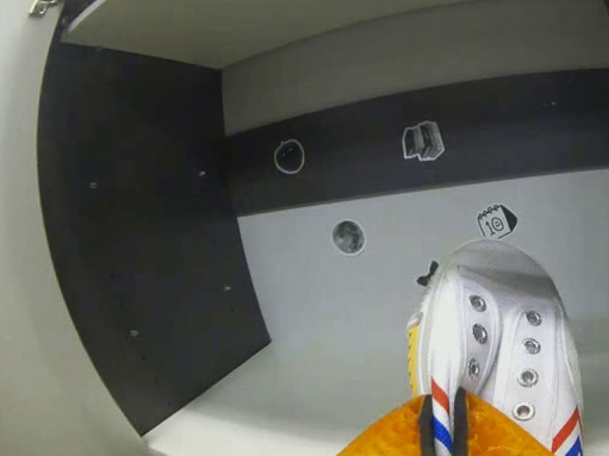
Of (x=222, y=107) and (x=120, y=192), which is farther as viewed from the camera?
(x=222, y=107)

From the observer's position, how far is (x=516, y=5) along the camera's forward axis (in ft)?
0.957

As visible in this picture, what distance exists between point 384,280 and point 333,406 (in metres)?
0.173

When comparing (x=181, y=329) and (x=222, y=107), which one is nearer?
(x=181, y=329)

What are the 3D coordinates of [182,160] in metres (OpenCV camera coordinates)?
(-0.153, -0.090, 0.443)

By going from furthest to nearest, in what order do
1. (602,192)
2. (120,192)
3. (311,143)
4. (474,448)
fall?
1. (311,143)
2. (120,192)
3. (602,192)
4. (474,448)

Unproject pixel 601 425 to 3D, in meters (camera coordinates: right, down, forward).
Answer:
(0.203, 0.174, 0.182)

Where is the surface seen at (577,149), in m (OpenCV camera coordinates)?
(0.259, -0.093, 0.295)

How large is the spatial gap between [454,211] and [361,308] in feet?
0.577

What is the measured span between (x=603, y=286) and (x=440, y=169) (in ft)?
0.757

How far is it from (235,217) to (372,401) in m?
0.314

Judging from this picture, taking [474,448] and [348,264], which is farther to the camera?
[348,264]

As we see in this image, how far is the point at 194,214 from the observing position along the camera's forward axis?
453mm

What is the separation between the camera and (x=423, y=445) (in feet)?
0.305

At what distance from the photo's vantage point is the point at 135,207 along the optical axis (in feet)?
1.232

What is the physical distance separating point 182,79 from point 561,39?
440 mm

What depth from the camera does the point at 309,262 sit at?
1.547 feet

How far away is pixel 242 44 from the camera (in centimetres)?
42.0

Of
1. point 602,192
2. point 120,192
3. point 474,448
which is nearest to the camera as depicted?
point 474,448

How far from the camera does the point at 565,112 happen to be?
0.964 feet

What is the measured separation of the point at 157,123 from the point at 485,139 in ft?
1.189

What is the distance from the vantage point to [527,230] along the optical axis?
1.106ft

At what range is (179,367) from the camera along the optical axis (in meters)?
0.387
